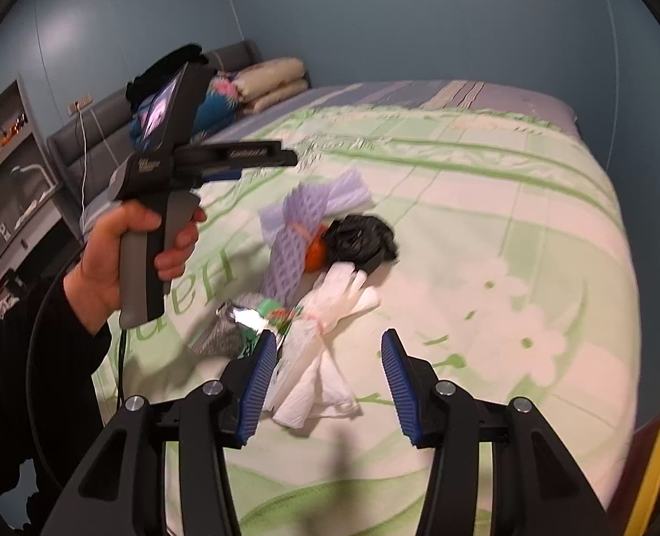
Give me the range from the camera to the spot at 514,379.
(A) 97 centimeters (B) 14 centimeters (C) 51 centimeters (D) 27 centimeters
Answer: (B) 14 centimeters
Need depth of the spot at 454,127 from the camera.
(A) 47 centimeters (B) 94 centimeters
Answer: (A) 47 centimeters
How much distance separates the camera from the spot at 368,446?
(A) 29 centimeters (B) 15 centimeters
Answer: (B) 15 centimeters
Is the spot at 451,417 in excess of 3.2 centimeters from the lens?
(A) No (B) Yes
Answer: (B) Yes
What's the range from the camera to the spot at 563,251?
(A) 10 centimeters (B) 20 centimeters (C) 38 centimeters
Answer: (B) 20 centimeters
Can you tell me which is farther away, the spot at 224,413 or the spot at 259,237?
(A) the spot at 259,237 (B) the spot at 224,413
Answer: (A) the spot at 259,237
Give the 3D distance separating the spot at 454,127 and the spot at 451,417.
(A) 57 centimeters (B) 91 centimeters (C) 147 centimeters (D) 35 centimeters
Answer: (A) 57 centimeters
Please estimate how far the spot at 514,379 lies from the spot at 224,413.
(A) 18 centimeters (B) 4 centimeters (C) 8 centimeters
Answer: (A) 18 centimeters
